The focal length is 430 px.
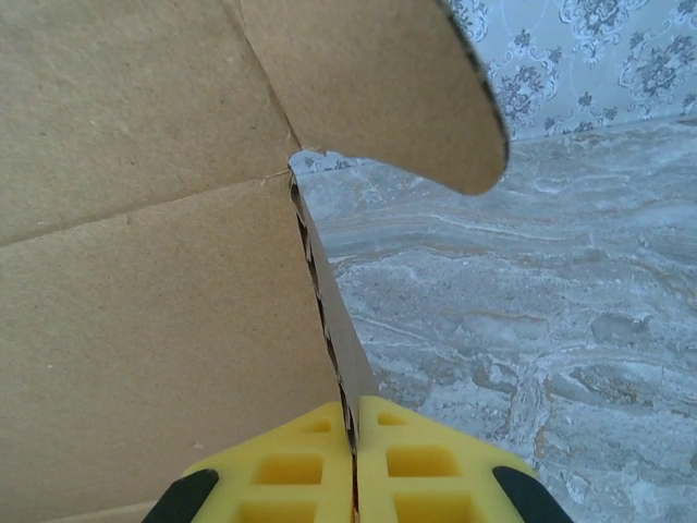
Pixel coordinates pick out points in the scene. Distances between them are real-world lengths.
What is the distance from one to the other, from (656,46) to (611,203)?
0.451 feet

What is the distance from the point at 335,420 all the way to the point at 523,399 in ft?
0.647

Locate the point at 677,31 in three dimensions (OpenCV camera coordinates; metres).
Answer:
(0.253, -0.178, 0.326)

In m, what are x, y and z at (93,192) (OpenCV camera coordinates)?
(-0.052, -0.014, 0.086)

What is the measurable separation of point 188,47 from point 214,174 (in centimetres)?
2.3

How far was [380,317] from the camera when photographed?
298 millimetres

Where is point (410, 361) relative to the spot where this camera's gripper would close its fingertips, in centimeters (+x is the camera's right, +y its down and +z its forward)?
(3.7, 2.8, 18.0)

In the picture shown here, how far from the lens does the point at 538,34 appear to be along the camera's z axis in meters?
0.330

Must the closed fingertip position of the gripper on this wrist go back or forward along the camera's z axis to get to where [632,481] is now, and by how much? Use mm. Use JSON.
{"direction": "forward", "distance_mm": 114}

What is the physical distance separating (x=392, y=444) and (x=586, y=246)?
27.9 cm

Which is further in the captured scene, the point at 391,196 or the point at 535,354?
the point at 391,196

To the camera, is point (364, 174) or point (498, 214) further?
point (364, 174)

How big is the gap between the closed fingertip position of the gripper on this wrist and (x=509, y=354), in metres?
0.195

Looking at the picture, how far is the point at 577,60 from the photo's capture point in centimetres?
34.5

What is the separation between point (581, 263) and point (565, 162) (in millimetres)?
106

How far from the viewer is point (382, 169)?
39.8 centimetres

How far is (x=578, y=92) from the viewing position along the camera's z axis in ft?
1.201

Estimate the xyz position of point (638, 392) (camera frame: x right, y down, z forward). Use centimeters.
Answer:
(15.9, 7.2, 23.1)

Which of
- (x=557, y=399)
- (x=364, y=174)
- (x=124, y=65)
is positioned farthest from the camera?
(x=364, y=174)

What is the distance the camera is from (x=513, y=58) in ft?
1.134

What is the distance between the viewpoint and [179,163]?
80 millimetres

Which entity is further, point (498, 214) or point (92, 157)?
point (498, 214)

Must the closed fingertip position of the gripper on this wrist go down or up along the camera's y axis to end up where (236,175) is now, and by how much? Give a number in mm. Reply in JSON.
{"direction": "up", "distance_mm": 52}

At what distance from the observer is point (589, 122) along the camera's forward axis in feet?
1.274

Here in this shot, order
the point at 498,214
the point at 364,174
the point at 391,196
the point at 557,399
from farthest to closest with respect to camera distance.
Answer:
the point at 364,174 → the point at 391,196 → the point at 498,214 → the point at 557,399

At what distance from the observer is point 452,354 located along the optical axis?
0.269 m

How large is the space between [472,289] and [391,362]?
7.7 centimetres
